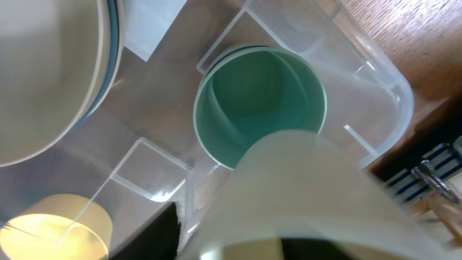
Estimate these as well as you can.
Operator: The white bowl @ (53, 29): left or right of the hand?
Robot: left
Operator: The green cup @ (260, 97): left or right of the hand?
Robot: right
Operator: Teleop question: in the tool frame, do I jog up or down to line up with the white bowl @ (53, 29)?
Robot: up
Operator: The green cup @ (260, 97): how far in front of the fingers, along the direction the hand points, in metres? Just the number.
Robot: 0.161
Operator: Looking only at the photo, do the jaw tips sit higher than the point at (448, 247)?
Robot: yes
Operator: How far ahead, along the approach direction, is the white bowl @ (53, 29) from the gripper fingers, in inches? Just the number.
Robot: 5.4
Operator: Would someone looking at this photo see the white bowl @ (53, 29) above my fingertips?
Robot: yes
